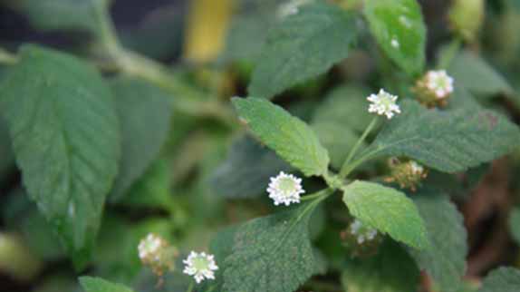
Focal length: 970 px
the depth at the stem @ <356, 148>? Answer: The camera is 26.8 centimetres from the stem @ <356, 148>.
